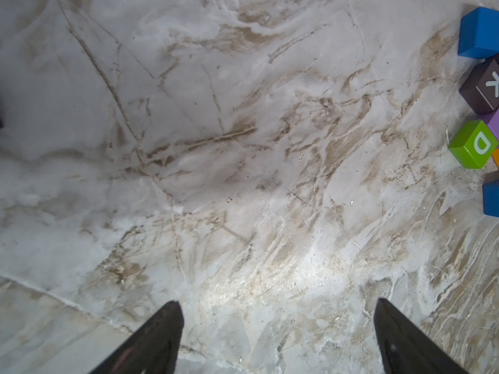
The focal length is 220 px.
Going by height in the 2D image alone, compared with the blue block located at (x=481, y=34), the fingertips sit lower.
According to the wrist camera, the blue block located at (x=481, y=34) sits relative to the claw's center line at 113 millimetres up.
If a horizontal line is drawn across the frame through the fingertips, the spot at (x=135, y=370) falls below it.
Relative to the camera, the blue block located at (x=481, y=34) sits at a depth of 178 millimetres.
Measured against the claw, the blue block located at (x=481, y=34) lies right.
